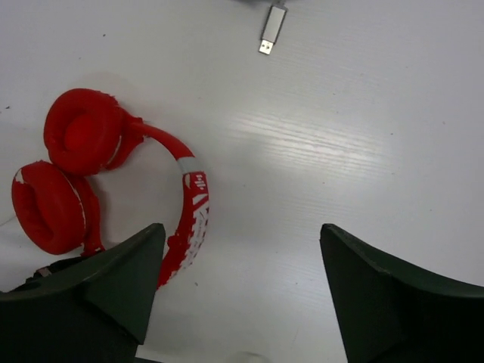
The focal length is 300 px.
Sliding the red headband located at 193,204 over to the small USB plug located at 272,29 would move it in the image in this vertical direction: up.
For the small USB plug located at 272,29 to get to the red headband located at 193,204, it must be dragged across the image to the left.
